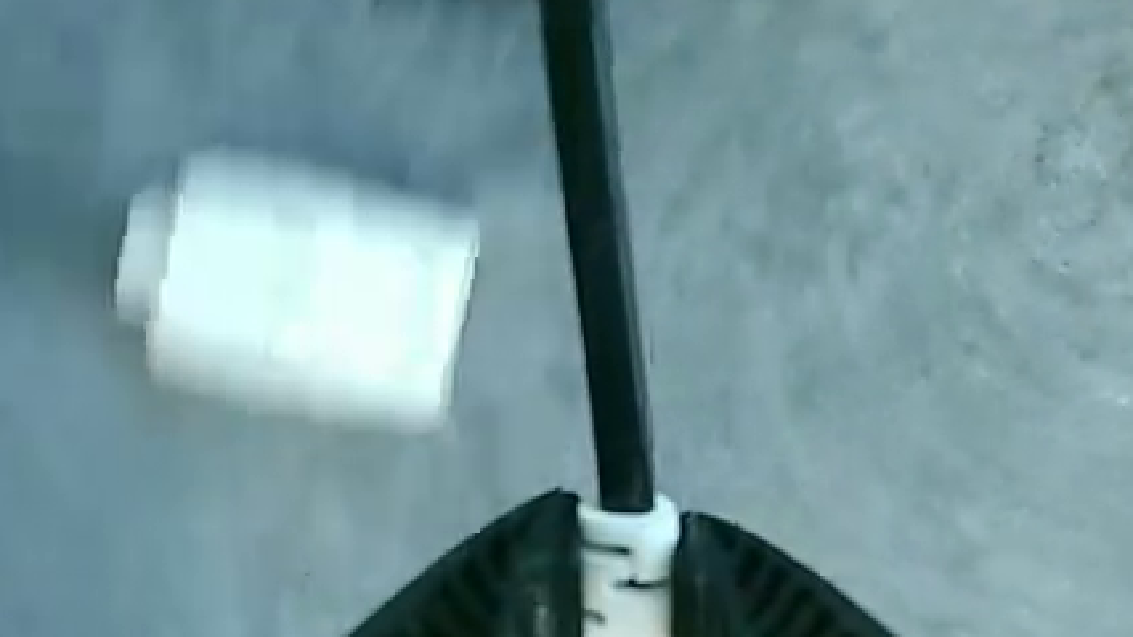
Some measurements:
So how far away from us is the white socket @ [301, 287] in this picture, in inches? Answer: 9.0 inches.
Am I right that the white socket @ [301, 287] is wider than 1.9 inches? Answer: Yes.
